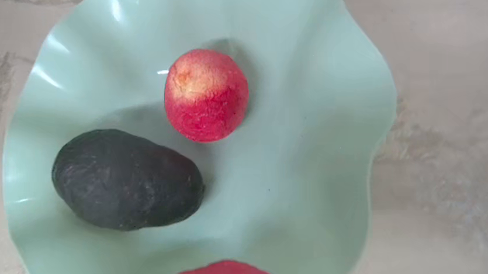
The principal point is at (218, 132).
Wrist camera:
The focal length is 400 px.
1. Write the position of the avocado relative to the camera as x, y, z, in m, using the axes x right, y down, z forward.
(-0.050, 0.025, 0.223)
